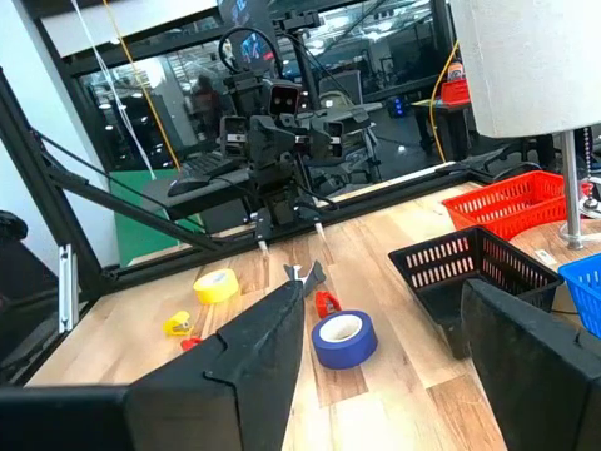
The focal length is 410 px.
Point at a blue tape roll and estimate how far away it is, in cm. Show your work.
Position in the image: (344, 337)
Endpoints: (316, 349), (373, 330)
Span in pixels = √((373 − 316)² + (349 − 330)²) = 60 px
Real span ≈ 5.6 cm
Distance from the camera = focal length × real span / span in pixels = 410 × 5.6 / 60 = 38.3 cm
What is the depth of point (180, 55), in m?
3.471
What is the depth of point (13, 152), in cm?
61.7
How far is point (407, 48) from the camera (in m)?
3.578
